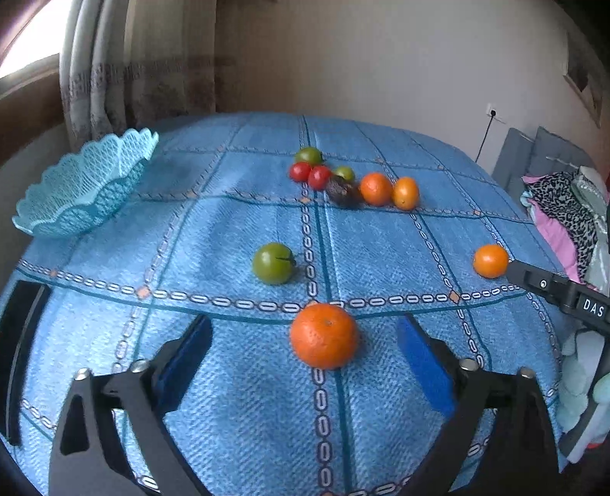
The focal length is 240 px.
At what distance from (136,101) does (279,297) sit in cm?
53.5

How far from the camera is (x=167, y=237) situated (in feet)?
0.604

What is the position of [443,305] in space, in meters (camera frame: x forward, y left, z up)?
(0.167, -0.114, -0.047)

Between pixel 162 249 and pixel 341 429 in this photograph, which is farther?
pixel 162 249

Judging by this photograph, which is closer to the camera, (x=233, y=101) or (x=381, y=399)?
(x=381, y=399)

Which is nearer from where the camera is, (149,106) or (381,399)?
(381,399)

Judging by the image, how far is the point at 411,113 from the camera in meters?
1.041

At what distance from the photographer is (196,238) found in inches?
7.35

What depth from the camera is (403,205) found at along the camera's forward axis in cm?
24.9

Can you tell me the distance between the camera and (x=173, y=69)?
1.433ft

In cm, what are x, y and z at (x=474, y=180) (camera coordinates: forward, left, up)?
(36.1, -32.8, 13.2)

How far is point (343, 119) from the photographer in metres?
0.543

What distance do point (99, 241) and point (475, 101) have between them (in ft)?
5.472

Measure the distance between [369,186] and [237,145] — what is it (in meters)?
0.215

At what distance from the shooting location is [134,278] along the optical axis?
14.9 centimetres

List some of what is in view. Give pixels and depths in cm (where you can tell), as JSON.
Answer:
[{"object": "blue patterned tablecloth", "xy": [228, 237], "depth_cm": 19.4}, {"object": "green tomato", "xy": [273, 263], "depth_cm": 15.6}, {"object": "dark avocado", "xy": [342, 191], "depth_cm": 23.2}, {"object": "turquoise lace basket", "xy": [86, 187]}, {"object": "mandarin", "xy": [323, 335], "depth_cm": 11.6}]

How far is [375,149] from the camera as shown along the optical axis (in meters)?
0.388

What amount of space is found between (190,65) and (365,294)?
33.07 inches
